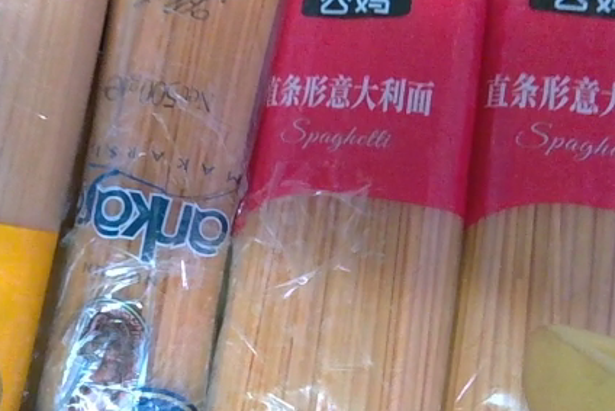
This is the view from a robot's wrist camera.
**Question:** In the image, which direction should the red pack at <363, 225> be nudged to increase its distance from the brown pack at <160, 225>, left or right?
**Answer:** Right.

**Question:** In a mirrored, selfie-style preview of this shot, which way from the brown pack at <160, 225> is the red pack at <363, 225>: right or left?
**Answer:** Left.

